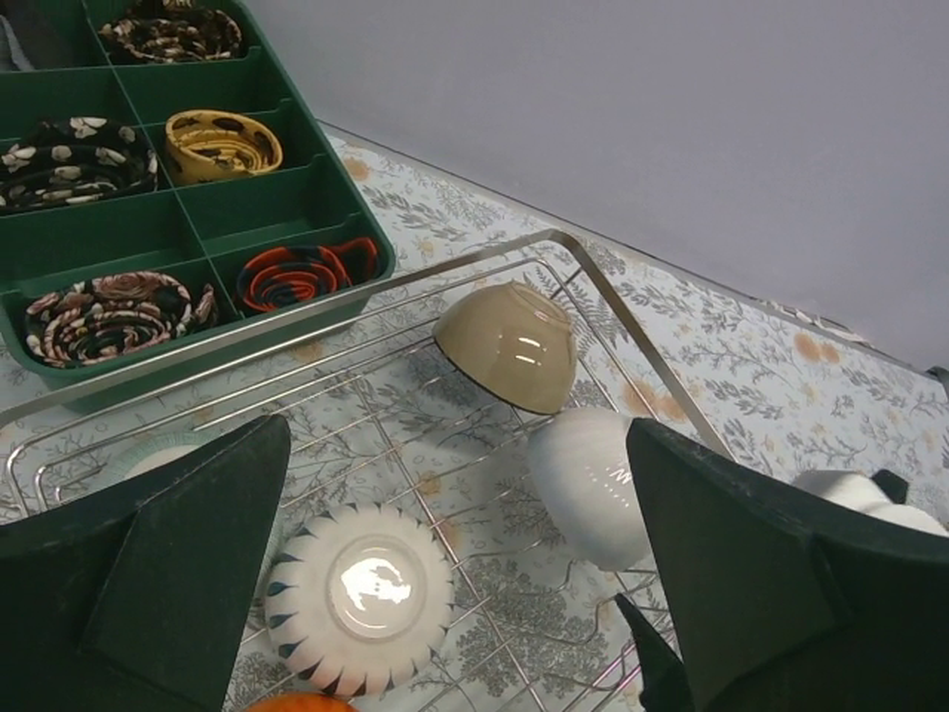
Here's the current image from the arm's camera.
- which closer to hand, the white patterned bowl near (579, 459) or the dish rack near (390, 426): white patterned bowl
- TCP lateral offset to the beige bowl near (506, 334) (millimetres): right: 29
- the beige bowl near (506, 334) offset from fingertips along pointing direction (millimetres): 181
